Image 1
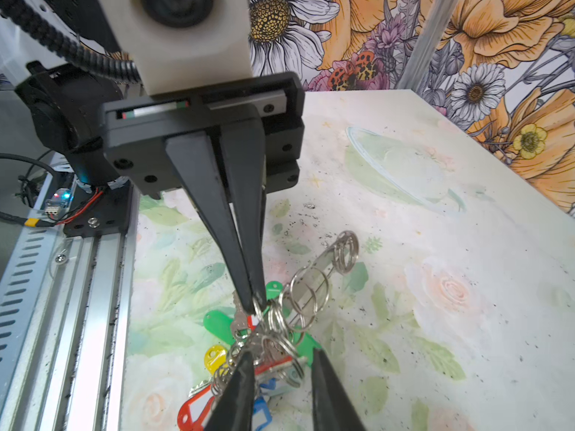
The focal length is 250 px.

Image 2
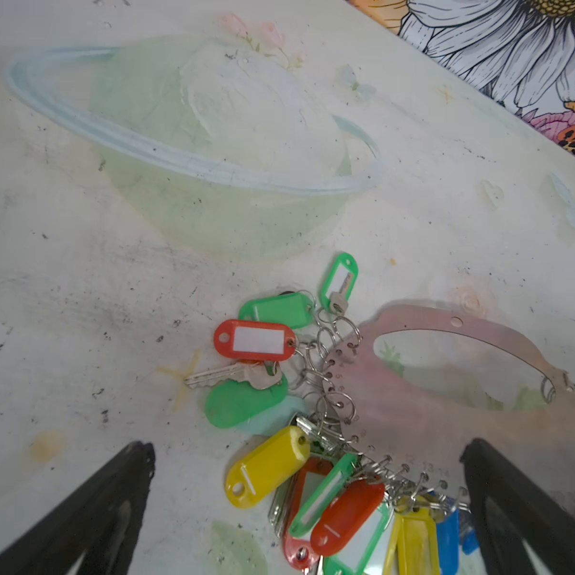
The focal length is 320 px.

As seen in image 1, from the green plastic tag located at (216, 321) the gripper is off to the right.
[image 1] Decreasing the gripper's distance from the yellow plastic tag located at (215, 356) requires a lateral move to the left.
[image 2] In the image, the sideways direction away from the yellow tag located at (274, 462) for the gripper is right.
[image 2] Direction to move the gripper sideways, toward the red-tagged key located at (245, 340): left.
